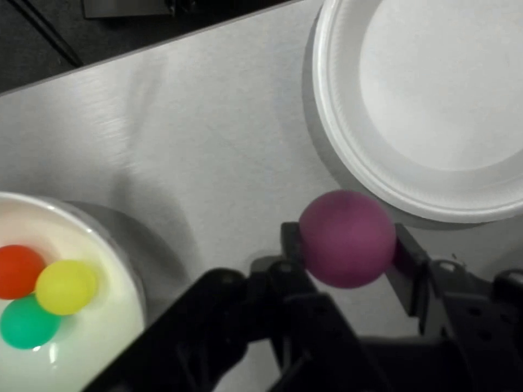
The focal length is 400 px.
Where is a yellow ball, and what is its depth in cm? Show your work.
Position in the image: (66, 286)
Opposite edges: (61, 316), (73, 259)
Apparent size = sqrt((73 - 61)^2 + (316 - 259)^2) = 58 px
Real size ≈ 4.1 cm
Depth = focal length * real size / apparent size = 400 * 4.1 / 58 = 28.3 cm
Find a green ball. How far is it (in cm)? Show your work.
Position in the image: (29, 323)
Opposite edges: (6, 307), (47, 341)
Apparent size = sqrt((47 - 6)^2 + (341 - 307)^2) = 53 px
Real size ≈ 3.9 cm
Depth = focal length * real size / apparent size = 400 * 3.9 / 53 = 29.4 cm
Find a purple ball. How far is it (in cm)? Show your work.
Position in the image: (346, 240)
Opposite edges: (344, 190), (352, 288)
Apparent size = sqrt((352 - 344)^2 + (288 - 190)^2) = 98 px
Real size ≈ 3.9 cm
Depth = focal length * real size / apparent size = 400 * 3.9 / 98 = 15.9 cm
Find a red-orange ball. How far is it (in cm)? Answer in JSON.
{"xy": [13, 271], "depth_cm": 28.9}
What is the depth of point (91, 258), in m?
0.312
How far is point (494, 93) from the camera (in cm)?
30.5
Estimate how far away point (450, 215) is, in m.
0.304
